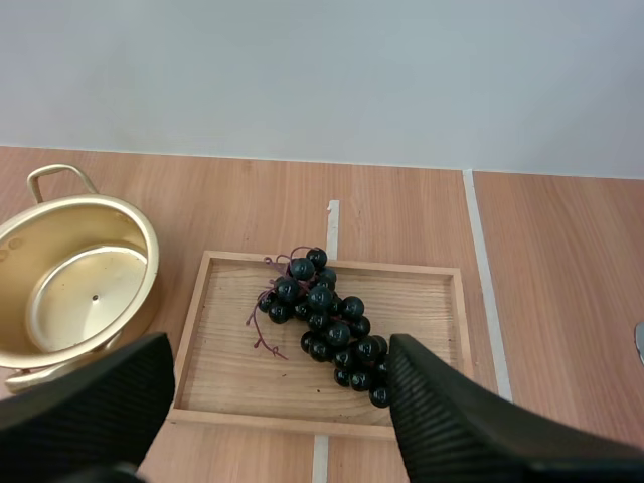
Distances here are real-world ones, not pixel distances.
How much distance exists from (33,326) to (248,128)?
29.7 cm

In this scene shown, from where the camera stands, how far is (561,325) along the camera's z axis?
15.19 inches

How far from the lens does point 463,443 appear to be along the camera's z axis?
6.7 cm

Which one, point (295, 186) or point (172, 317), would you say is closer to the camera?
point (172, 317)

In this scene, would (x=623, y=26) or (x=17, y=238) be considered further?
(x=17, y=238)

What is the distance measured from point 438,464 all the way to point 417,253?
1.180ft

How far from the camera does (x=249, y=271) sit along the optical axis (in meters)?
0.406

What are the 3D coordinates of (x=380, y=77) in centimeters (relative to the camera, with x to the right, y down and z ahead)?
(5.5, -16.4, 38.3)

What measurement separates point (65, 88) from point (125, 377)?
0.448 metres

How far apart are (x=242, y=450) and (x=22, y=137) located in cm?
46.6

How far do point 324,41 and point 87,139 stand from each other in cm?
32.9

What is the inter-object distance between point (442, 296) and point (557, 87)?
23.4 cm

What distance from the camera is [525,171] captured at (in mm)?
485

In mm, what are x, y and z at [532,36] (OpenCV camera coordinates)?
(180, -181, 337)

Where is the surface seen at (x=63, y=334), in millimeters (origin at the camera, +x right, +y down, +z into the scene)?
(-250, 86, 372)

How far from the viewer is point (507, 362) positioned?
367mm

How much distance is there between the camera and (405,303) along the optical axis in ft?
1.274

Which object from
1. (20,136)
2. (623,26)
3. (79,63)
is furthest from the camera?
(20,136)

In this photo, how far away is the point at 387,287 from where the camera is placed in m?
0.397

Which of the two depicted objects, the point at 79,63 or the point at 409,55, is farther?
the point at 79,63

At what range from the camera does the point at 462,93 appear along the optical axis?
39.2 centimetres

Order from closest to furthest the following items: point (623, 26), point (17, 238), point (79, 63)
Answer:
point (623, 26) → point (17, 238) → point (79, 63)

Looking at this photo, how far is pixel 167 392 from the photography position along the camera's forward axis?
0.112 metres
